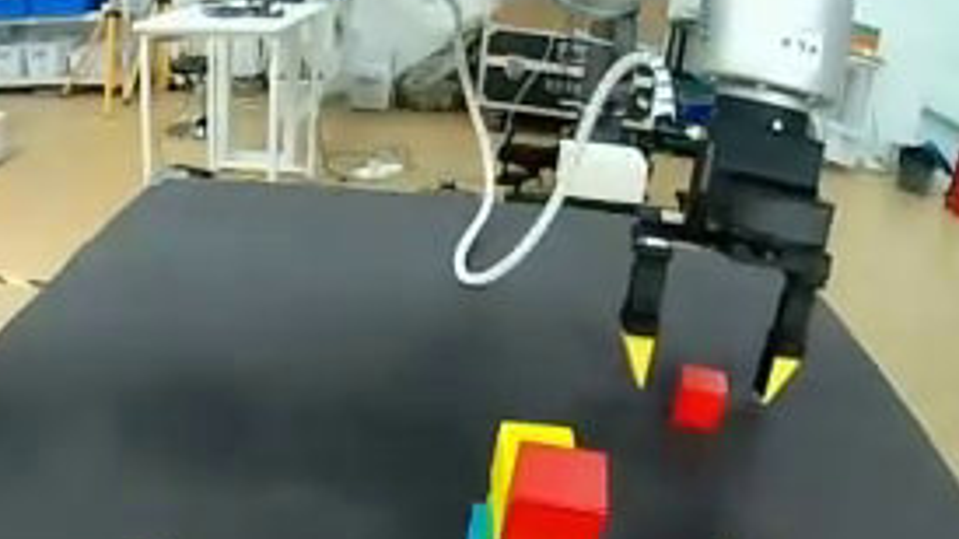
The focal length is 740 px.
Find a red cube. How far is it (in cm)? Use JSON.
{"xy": [558, 495], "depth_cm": 22.1}
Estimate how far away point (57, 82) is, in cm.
411.3
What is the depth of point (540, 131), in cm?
390.0
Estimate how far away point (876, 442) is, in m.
0.45
